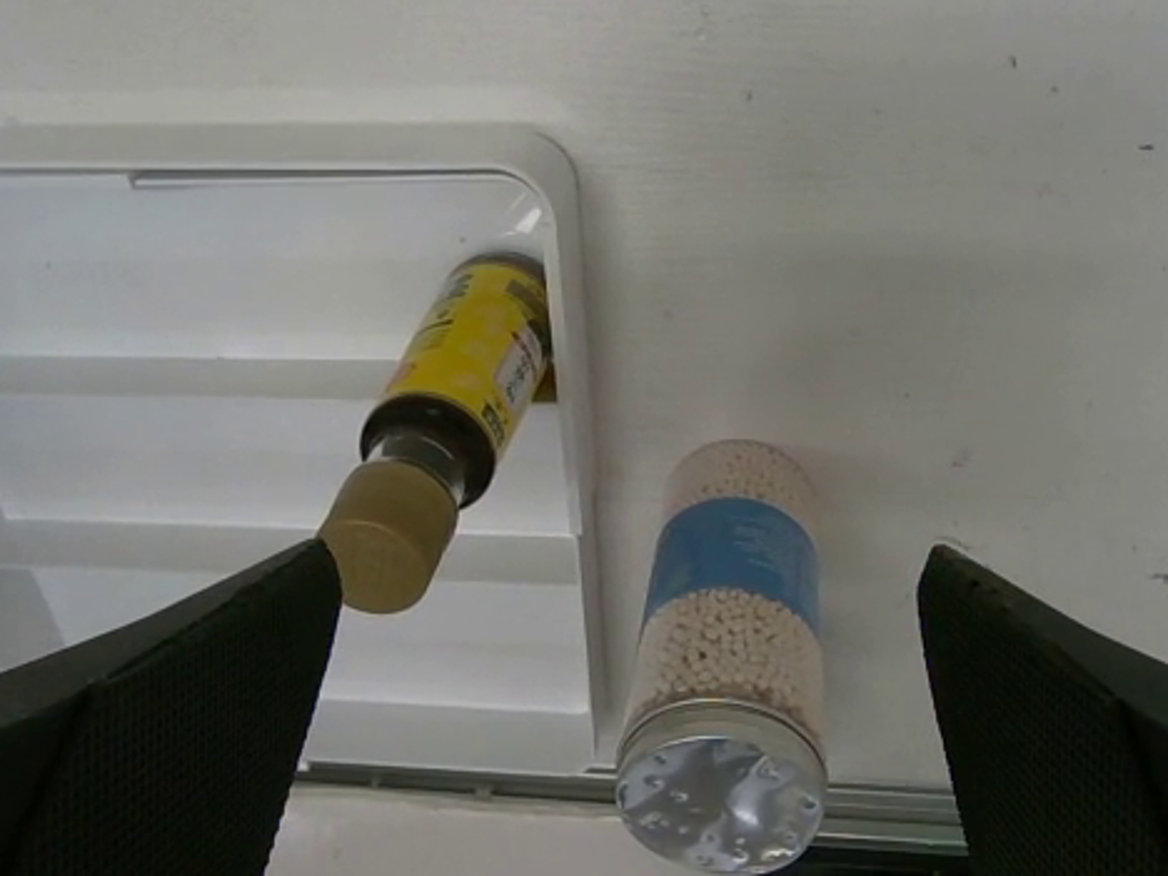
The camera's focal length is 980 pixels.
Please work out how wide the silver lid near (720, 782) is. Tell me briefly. 5.4 cm, roughly.
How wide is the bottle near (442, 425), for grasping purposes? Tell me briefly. 3.4 cm wide.
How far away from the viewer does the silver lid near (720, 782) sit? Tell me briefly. Somewhere near 25.8 cm.
